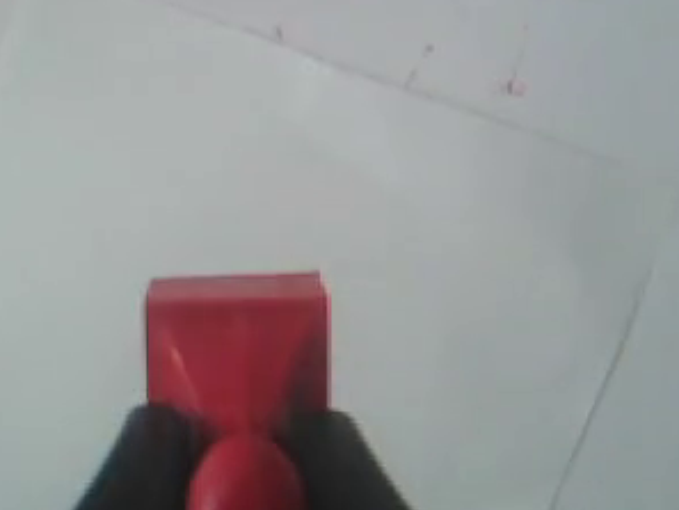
The distance from the camera to point column 474, row 463 comes out to 9.6 inches.
The direct distance between point column 616, row 177 and point column 474, row 463 works out to 2.6 inches.
Point column 616, row 177 is at a depth of 9.4 inches.
The image puts point column 188, row 56 at a depth of 8.9 inches.
Point column 35, row 65 lies at roughly 8.8 inches from the camera.
The distance from the camera to point column 462, row 3 is 9.1 inches.
From where the picture was taken, point column 666, row 184 is about 9.4 inches away.
From the lens, point column 186, row 238 is about 9.1 inches away.
